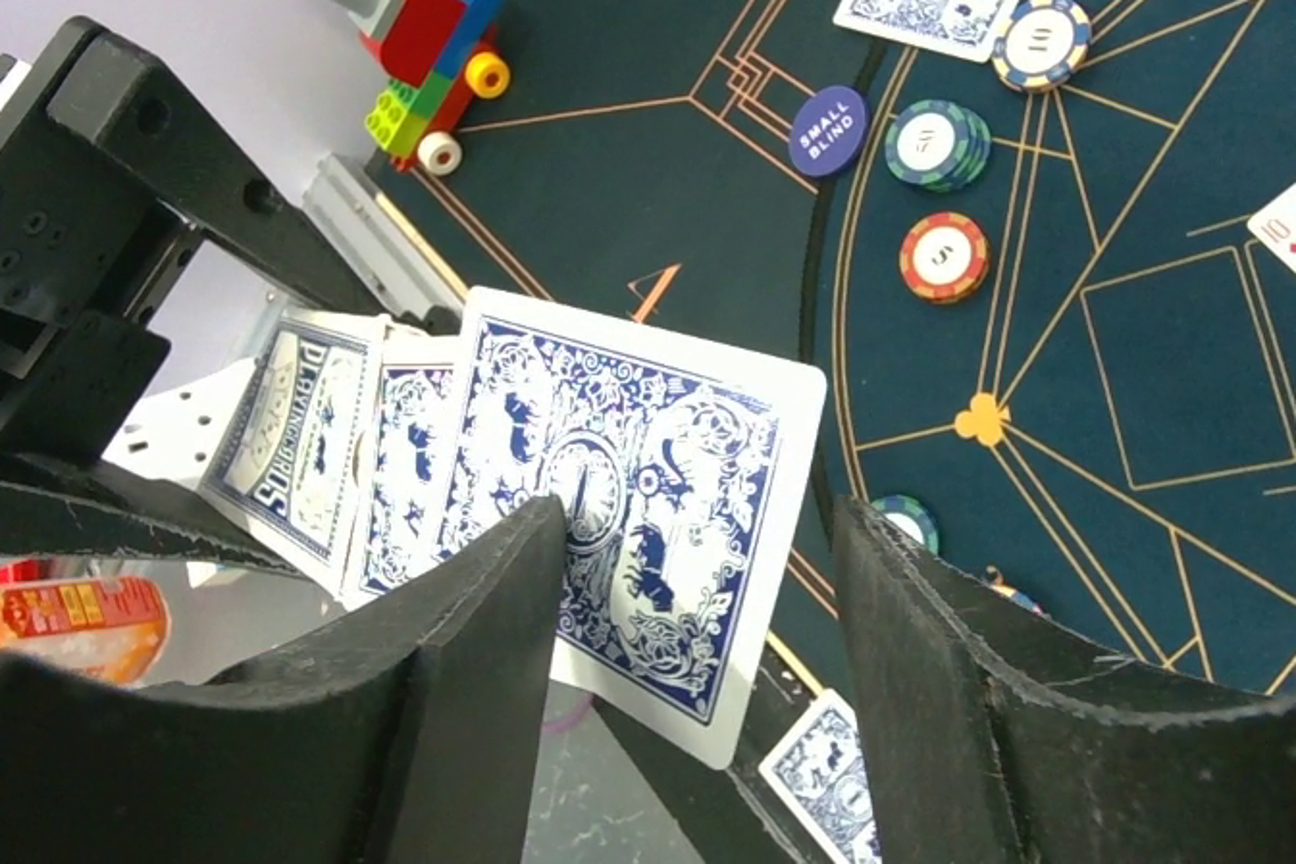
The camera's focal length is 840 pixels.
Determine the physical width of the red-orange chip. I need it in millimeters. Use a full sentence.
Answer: A grasp on the red-orange chip requires a jaw opening of about 41 millimetres.
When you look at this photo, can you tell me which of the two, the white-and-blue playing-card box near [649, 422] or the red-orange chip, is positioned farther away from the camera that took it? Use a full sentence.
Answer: When the white-and-blue playing-card box near [649, 422] and the red-orange chip are compared by camera distance, the farther is the red-orange chip.
